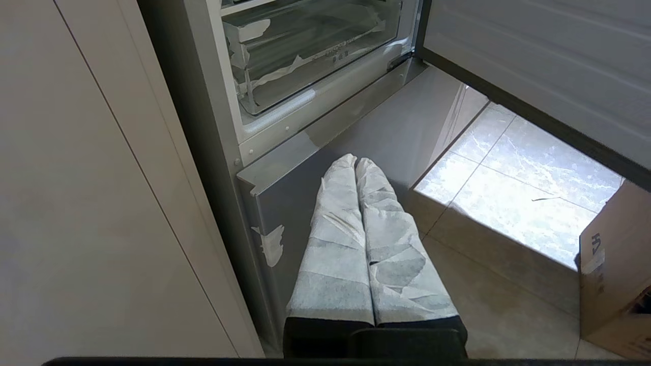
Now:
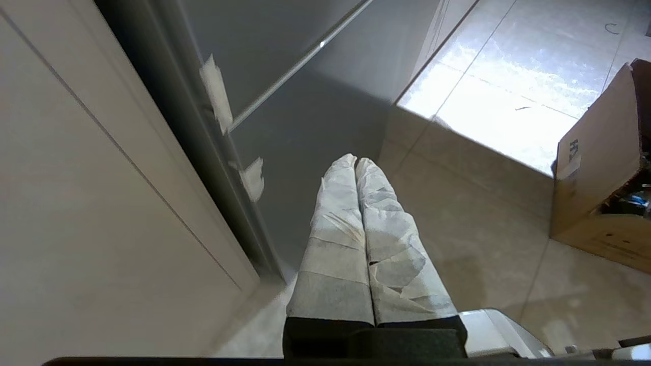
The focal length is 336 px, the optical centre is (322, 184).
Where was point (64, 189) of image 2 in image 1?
[103, 236]
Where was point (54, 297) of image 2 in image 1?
[65, 346]
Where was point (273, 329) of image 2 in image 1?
out of view
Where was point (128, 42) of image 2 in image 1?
[183, 116]
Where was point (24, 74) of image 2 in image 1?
[99, 134]
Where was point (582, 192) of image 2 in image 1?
[611, 289]
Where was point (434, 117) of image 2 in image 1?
[451, 203]
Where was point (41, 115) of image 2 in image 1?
[103, 168]
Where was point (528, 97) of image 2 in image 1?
[544, 189]
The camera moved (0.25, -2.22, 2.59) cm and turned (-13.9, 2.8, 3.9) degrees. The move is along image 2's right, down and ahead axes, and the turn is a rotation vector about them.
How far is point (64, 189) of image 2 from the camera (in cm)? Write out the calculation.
Match in image 1: (103, 236)
Lens distortion: small
Corrected for the turn = (103, 236) rotated by (13.9, -2.8, -3.9) degrees = (83, 170)
Shift in x = 83 - 64 = 19 px
Pixels from centre = 83 - 322 = -239 px
Depth = (focal length * move right - pixels from centre * move ahead) / shift = (336 * 0.25 - (-239) * 2.59) / 19 = (84 - (-619.01)) / 19 = 703.01 / 19 = 37.0 cm
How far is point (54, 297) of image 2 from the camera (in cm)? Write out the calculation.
Match in image 1: (65, 346)
Lens distortion: small
Corrected for the turn = (65, 346) rotated by (13.9, -2.8, -3.9) degrees = (71, 275)
Shift in y = 275 - 297 = -22 px
Pixels from centre = 275 - 184 = 91 px
Depth = (focal length * move down - pixels from centre * move ahead) / shift = (336 * (-2.22) - 91 * 2.59) / (-22) = (-745.92 - 235.69) / (-22) = -981.61 / (-22) = 44.6 cm
